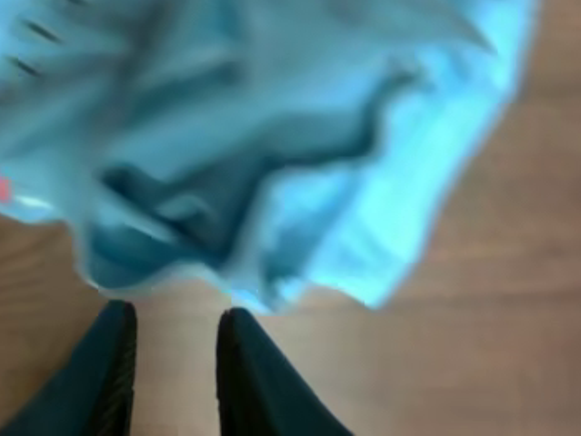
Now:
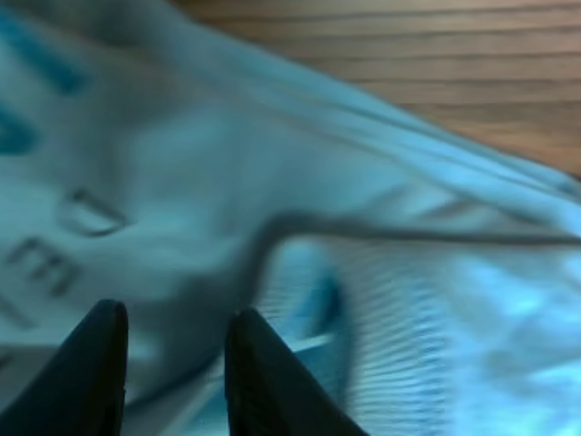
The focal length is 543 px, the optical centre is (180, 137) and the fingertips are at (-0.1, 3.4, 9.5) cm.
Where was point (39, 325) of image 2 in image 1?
[64, 40]
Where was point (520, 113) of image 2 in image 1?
out of view
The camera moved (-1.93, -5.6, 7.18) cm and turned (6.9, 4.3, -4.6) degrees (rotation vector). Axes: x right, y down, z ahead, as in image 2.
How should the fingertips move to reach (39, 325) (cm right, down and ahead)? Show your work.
In image 1: (64, 40)
Lens distortion: small
With the camera's turn undone = (64, 40) rotated by (-6.9, -4.3, 4.6) degrees = (28, 95)
Disparity in y = 95 - 325 = -230 px
Pixels from centre = 95 - 137 = -42 px
Depth = (focal length · move down - pixels from centre · move ahead) / disparity = (543 · (-5.6) - (-42) · 7.18) / (-230) = (-3040.8 - (-301.56)) / (-230) = -2739.24 / (-230) = 11.9 cm
Right of the camera = (x - centre x) · depth / focal length = (39 - 180) · 11.9 / 543 = -3.1 cm
Down from the camera = (y - centre y) · depth / focal length = (325 - 137) · 11.9 / 543 = 4.1 cm
Offset = (right, down, depth) - fingertips = (-3.1, 4.1, 11.9) - (-0.1, 3.4, 9.5) = (-3.0, 0.7, 2.4) cm
Is that point where the fingertips would close? no
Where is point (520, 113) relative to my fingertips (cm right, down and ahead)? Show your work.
In image 1: out of view, so can't triangulate
Depth by eye ≈ 14.9 cm
Right of the camera = (x - centre x) · depth / focal length = (520 - 180) · 14.9 / 543 = 9.3 cm
Down from the camera = (y - centre y) · depth / focal length = (113 - 137) · 14.9 / 543 = -0.7 cm
Offset = (right, down, depth) - fingertips = (9.3, -0.7, 14.9) - (-0.1, 3.4, 9.5) = (9.4, -4.1, 5.4) cm
Is that point where the fingertips would close? no
